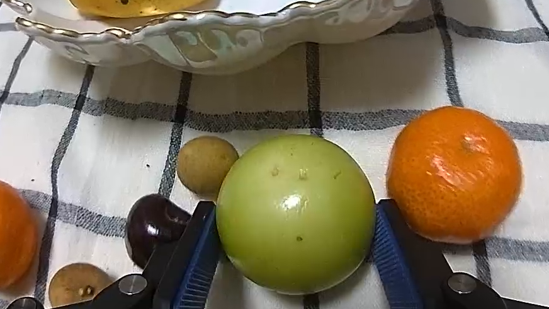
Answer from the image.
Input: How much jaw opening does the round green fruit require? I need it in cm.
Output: The round green fruit: about 4 cm.
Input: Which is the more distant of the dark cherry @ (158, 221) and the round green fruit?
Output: It would be the dark cherry.
